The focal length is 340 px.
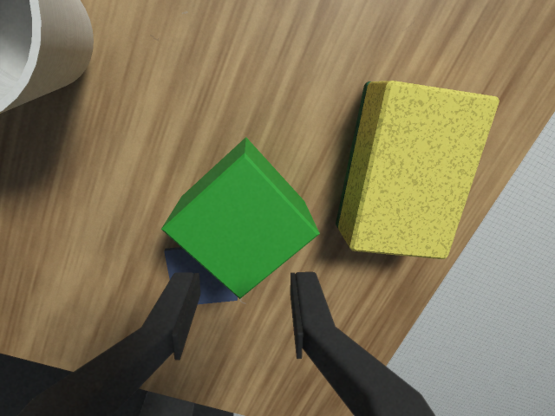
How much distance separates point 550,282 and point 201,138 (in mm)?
1409

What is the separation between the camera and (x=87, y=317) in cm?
25.5

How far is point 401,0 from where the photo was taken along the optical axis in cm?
20.0

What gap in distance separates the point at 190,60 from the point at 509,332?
4.814 feet

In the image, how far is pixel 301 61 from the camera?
0.21 m

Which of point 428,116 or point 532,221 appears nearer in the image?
point 428,116

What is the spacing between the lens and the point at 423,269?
263 mm

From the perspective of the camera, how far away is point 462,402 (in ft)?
4.40

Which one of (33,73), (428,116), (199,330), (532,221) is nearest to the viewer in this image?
(33,73)

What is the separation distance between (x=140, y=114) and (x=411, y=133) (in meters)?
0.16

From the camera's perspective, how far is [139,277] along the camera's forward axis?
0.25 m

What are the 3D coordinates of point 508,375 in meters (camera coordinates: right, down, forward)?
(0.882, 0.640, 1.311)

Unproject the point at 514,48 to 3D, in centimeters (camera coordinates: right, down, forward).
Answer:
(14.8, -9.9, 21.4)

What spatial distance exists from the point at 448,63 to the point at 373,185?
95 millimetres

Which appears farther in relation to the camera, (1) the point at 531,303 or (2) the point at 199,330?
(1) the point at 531,303

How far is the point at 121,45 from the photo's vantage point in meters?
0.20

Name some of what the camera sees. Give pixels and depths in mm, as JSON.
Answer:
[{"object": "block", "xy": [241, 220], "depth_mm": 176}, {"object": "sponge", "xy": [412, 167], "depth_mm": 192}]

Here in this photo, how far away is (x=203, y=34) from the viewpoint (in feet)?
0.65
